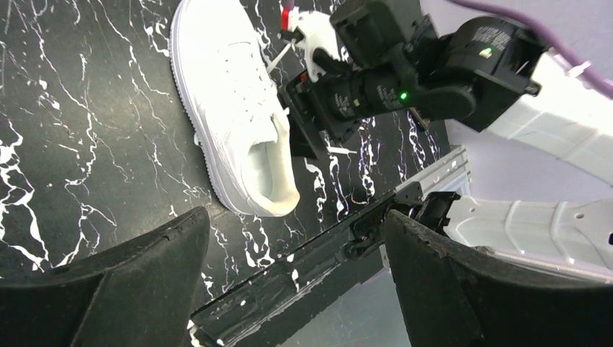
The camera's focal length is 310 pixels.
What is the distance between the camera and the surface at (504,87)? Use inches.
Somewhere near 9.2 in.
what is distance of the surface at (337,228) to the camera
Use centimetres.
The surface at (337,228) sits about 53.4 cm away.
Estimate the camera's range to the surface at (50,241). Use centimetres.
I'd estimate 31.7 cm.
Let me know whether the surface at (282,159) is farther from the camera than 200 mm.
Yes.
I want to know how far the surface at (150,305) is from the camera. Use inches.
Estimated at 3.6 in.
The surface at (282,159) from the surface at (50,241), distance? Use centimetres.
The distance is about 25.7 cm.
